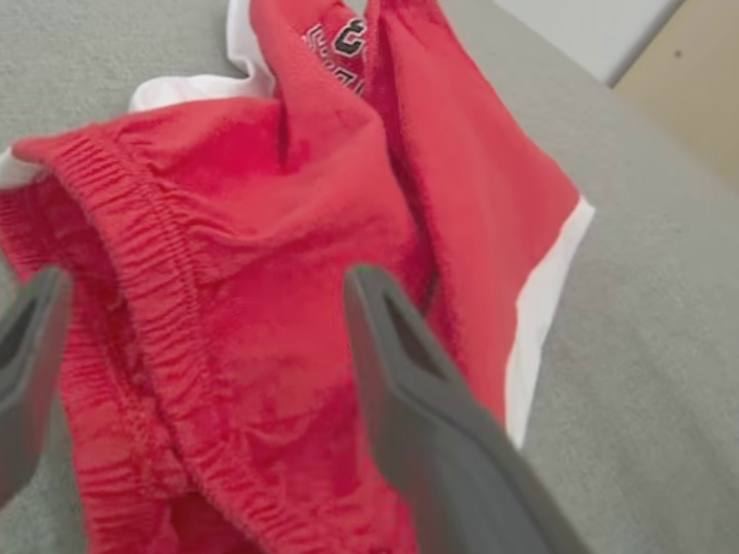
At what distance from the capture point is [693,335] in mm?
390

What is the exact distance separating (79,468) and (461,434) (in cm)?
10.3

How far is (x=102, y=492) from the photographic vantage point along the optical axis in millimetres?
147

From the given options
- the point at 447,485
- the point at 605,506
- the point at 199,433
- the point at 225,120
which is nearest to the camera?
the point at 447,485

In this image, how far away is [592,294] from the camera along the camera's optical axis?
360 millimetres

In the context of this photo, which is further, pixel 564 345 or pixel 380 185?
pixel 564 345

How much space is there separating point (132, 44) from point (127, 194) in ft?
0.560

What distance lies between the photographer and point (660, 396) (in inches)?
13.38

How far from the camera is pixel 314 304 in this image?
201 millimetres

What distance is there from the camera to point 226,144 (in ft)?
0.696

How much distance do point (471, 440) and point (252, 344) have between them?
0.351ft

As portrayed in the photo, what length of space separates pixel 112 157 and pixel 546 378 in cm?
20.2

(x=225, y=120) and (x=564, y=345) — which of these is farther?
(x=564, y=345)

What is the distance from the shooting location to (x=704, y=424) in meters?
0.347

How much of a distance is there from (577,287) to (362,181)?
0.168 m

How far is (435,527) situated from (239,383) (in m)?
0.103

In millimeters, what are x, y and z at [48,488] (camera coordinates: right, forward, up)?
(-78, 156, -53)

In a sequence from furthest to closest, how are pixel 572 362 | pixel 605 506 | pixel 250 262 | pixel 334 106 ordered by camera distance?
pixel 572 362 → pixel 605 506 → pixel 334 106 → pixel 250 262

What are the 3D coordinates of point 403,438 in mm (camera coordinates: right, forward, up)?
(4, 86, -19)

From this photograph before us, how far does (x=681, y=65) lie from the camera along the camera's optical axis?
1321 mm

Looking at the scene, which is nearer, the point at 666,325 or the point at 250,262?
the point at 250,262

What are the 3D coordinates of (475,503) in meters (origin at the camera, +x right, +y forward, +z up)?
(0.010, 0.075, -0.023)

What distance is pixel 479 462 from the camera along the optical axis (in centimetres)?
7.8
